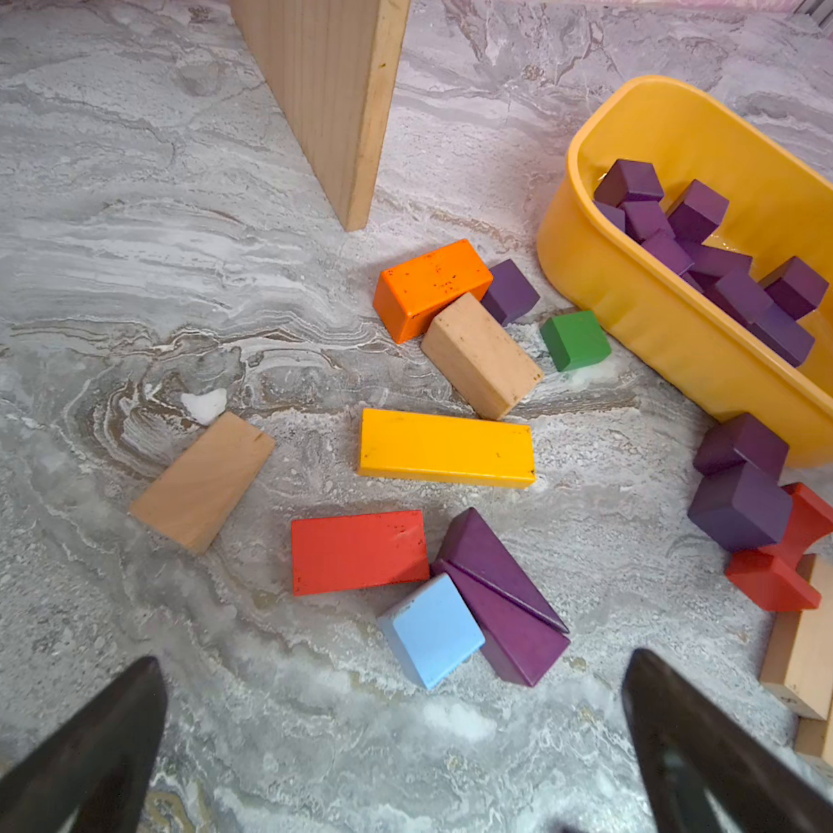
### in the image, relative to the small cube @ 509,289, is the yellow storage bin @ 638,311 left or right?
right

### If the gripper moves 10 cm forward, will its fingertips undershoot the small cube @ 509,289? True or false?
true

